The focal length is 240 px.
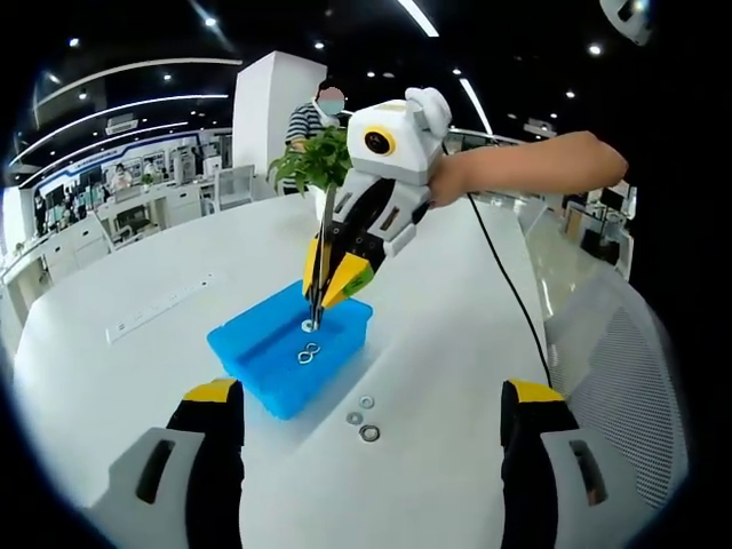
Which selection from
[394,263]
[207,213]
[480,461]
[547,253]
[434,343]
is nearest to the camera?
[480,461]

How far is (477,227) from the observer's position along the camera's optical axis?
0.898 meters

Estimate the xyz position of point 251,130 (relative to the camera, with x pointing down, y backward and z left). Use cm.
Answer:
(-200.8, -263.2, 166.4)

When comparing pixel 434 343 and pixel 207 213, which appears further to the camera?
pixel 207 213

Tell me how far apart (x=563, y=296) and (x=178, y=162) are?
4.893 m

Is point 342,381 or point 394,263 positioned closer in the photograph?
point 342,381

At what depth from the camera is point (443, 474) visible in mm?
153

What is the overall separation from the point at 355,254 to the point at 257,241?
20.02 inches

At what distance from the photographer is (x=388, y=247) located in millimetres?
189

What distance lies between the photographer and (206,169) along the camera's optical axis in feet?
8.432

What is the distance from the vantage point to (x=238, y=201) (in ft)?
7.223

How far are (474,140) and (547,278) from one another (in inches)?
177.86

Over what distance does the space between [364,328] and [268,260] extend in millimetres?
329

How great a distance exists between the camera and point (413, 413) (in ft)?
0.712

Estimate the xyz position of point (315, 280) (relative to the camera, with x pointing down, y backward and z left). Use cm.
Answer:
(0.5, -18.7, 4.4)

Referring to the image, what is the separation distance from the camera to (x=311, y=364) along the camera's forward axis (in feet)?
0.679

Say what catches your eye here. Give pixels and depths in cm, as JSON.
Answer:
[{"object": "container", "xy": [257, 356], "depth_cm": 26.4}, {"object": "loose washers", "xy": [357, 418], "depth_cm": 20.9}]

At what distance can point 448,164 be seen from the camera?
0.218m
